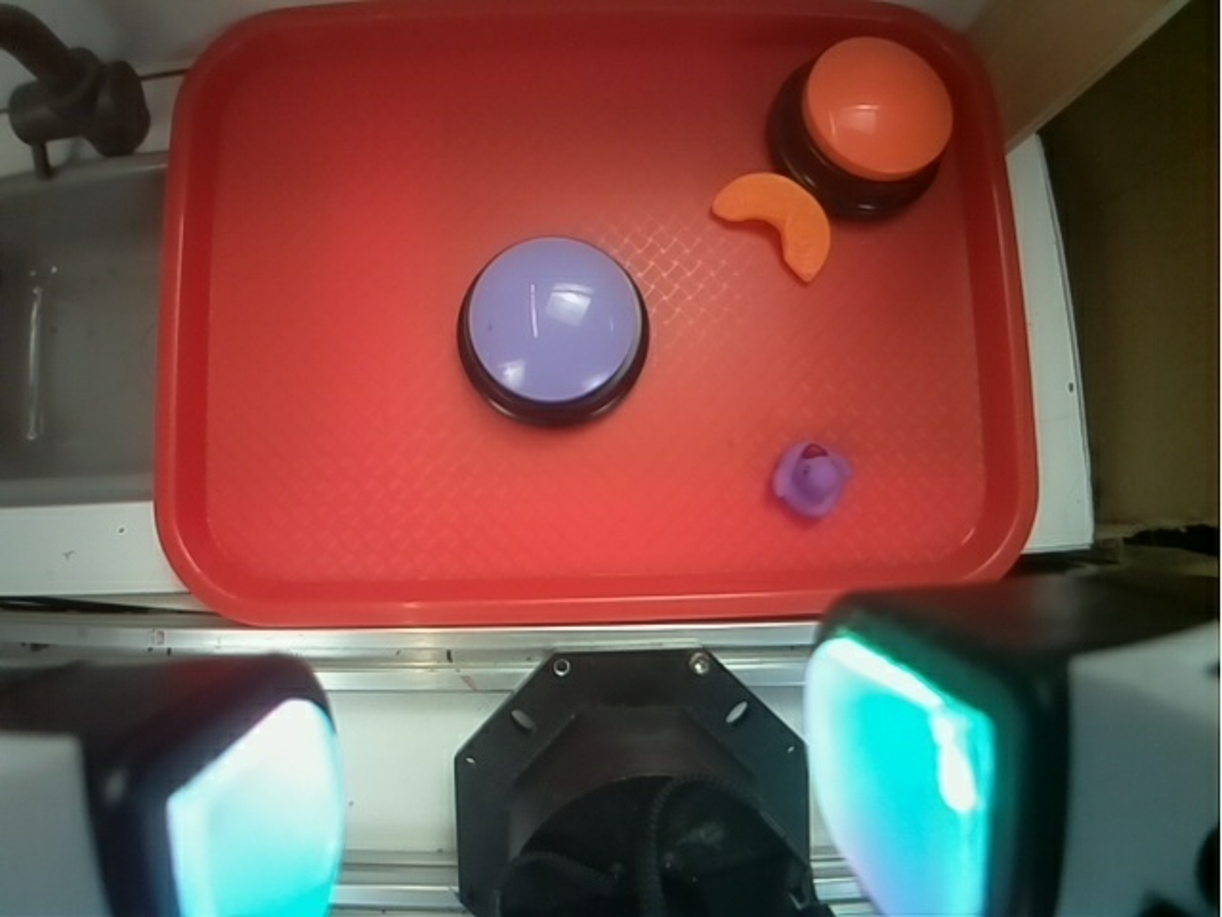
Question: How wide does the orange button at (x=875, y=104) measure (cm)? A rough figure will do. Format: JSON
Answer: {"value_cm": 7}

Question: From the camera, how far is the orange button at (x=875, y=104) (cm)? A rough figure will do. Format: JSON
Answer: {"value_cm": 27}

